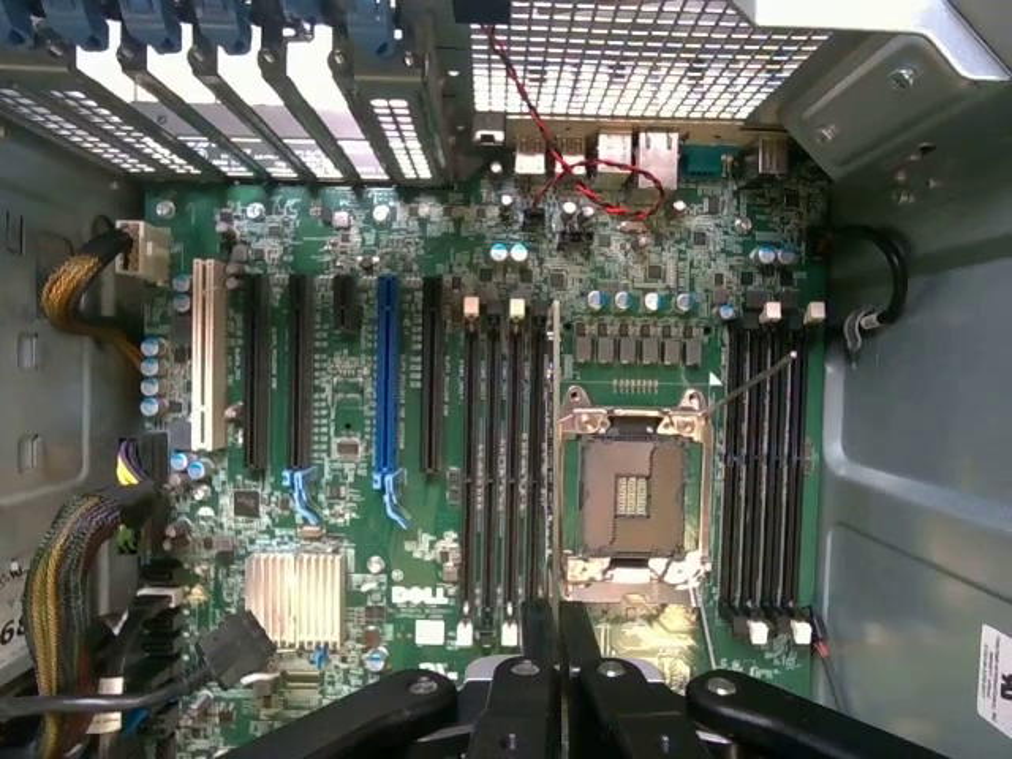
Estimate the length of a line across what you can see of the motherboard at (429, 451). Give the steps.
Real size ≈ 30.7 cm
Opposite edges: (171, 472), (819, 421)
Size in the image = √((819 - 171)² + (472 - 421)²) = 650 px
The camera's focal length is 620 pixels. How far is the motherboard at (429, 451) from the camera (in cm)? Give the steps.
Depth = focal length · real size / size in the image = 620 · 30.7 / 650 = 29.3 cm
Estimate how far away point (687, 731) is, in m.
0.081
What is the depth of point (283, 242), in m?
0.291
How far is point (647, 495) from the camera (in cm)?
29.8
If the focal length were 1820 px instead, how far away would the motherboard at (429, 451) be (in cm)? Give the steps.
Depth = focal length · real size / size in the image = 1820 · 30.7 / 650 = 86.0 cm
